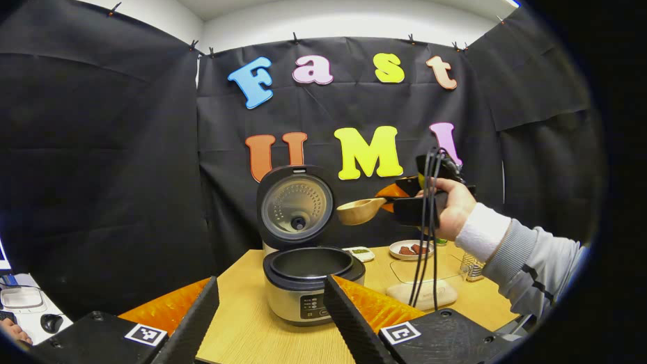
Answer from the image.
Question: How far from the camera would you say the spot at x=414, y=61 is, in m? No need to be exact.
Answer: 1.12 metres

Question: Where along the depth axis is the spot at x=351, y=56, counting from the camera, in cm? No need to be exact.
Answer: 111 centimetres

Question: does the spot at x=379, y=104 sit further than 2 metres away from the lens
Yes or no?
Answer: no

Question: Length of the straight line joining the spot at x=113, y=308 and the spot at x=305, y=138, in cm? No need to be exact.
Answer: 129 centimetres

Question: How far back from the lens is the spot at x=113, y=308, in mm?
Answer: 411 millimetres

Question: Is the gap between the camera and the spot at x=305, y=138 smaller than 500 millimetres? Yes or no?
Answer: no

